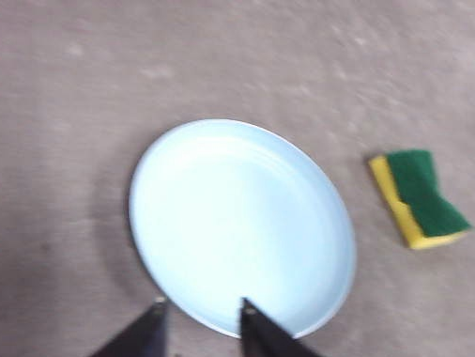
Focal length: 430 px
Question: I want a half-size crop that includes the sponge. Which half do I discard, right or left?
Answer: Left

Question: If the sponge were slid left in the camera's view with the gripper held still, would the two get closer?
Answer: Yes

